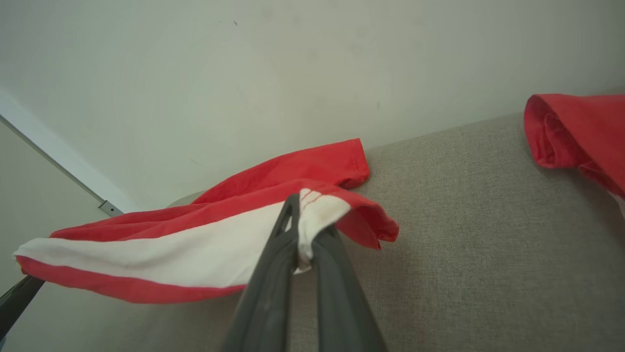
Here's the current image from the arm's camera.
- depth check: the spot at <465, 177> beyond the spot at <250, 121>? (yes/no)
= No.
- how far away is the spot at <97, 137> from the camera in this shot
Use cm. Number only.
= 74.9
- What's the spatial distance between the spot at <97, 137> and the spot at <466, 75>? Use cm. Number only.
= 100.6
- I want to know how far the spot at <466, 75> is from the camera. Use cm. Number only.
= 36.1
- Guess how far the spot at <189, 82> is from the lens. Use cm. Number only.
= 51.7
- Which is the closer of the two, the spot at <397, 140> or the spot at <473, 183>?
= spot at <473, 183>
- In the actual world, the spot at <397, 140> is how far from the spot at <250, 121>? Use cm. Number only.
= 31.9
